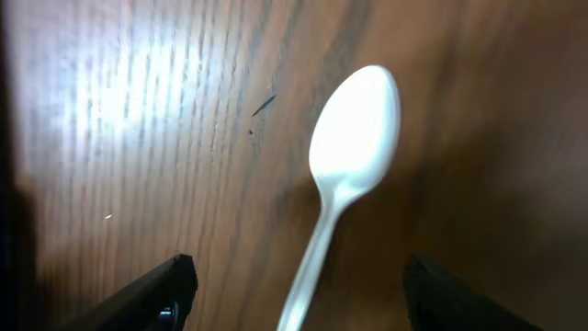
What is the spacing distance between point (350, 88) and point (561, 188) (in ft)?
0.390

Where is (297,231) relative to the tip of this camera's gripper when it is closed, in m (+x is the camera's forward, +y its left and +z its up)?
(0.060, -0.001, 0.000)

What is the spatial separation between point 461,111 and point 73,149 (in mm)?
186

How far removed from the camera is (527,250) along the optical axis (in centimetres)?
15.9

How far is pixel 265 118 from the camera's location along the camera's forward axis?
13.9 centimetres

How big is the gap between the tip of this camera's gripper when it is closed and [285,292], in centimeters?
8.1

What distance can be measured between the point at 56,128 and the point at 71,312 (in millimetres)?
109

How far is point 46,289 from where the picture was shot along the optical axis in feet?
0.548

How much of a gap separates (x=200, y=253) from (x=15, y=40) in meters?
0.128

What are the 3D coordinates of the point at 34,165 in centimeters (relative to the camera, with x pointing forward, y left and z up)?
(14.6, 13.0, 0.0)

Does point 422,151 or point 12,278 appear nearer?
point 422,151

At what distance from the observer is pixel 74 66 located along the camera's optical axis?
133 mm

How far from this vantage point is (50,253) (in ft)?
0.526

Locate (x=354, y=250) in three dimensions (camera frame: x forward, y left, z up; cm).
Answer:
(15.9, -3.1, -4.5)

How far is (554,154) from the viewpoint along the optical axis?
143mm

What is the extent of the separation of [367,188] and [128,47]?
128 millimetres

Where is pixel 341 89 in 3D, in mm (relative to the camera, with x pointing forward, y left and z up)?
(135, -20, 34)

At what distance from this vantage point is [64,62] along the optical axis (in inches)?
5.22

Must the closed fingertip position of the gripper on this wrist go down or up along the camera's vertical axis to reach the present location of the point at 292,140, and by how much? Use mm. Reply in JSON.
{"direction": "up", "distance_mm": 46}

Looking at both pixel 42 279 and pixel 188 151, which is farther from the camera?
pixel 42 279

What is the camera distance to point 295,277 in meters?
0.163

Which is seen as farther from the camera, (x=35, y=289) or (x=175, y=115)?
(x=35, y=289)

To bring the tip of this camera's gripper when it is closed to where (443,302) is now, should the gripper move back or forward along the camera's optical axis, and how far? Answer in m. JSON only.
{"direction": "back", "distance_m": 0.020}

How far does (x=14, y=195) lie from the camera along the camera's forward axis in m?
0.151

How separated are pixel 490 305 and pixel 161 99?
0.141 metres
